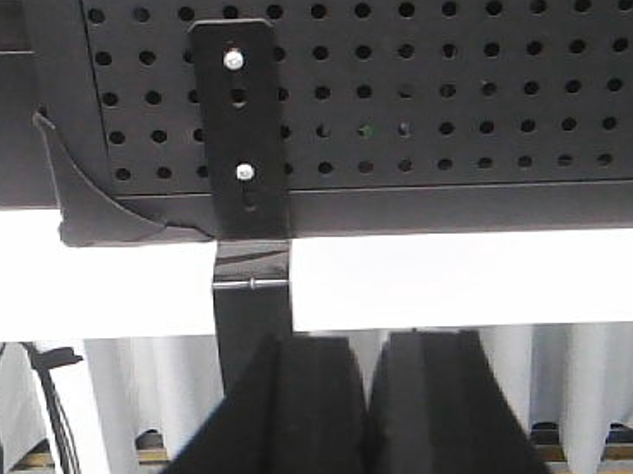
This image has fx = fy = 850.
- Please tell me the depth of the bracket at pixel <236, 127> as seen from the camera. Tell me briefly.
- About 33.1 centimetres from the camera.
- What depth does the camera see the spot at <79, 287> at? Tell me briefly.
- Its depth is about 35.4 centimetres.
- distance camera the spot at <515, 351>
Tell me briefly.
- Somewhere near 119.3 centimetres.
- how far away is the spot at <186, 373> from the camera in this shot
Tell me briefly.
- Depth: 127.1 centimetres.
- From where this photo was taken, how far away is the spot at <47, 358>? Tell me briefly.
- The spot at <47, 358> sits about 72.0 centimetres away.
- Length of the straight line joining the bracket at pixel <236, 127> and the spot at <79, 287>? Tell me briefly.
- It's about 9.3 centimetres.
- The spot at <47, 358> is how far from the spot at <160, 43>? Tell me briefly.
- Looks like 46.5 centimetres.
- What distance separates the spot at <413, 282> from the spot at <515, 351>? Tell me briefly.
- Somewhere around 89.0 centimetres.
